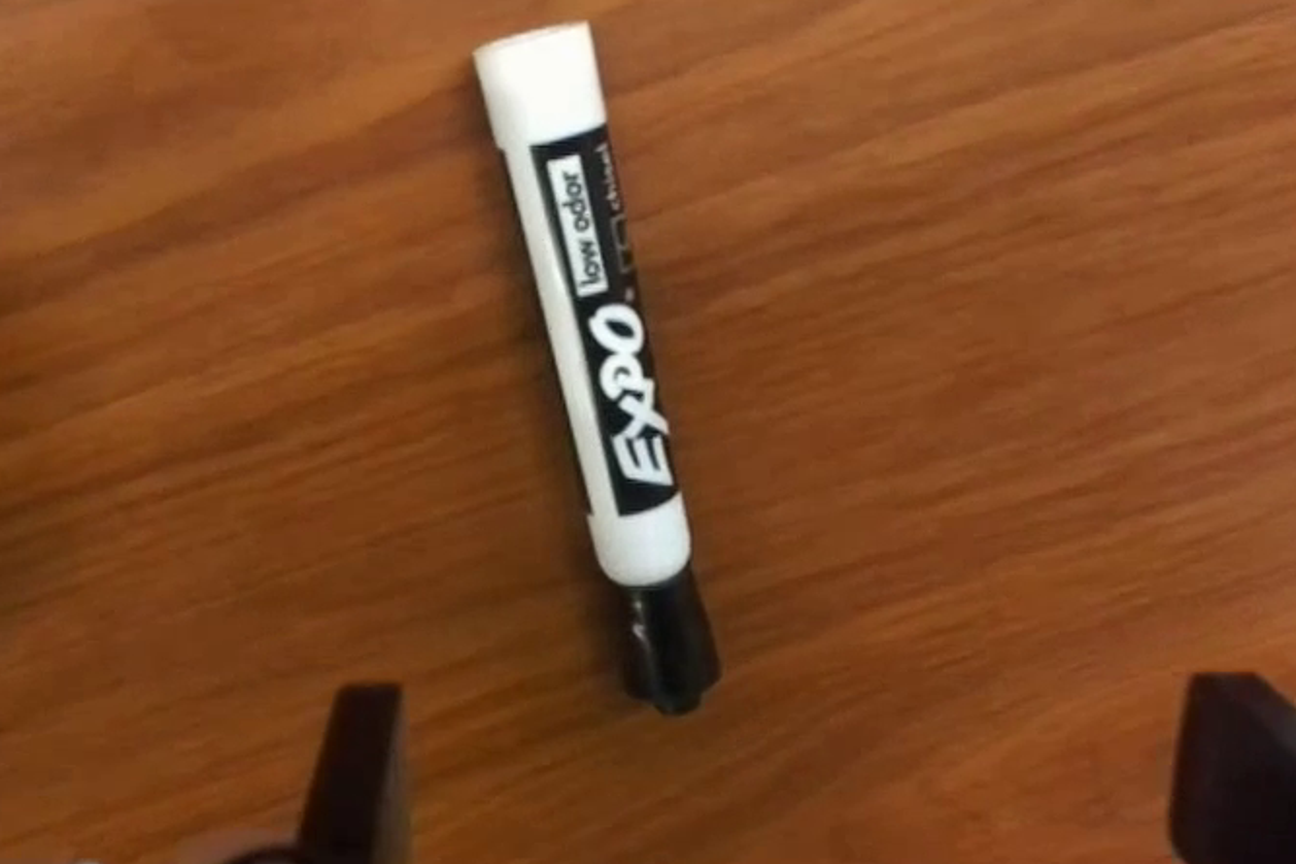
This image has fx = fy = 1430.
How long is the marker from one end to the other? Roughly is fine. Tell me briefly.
At full length, the marker measures close to 119 millimeters.
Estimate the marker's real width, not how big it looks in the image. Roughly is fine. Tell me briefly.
The marker measures 16 millimeters across.
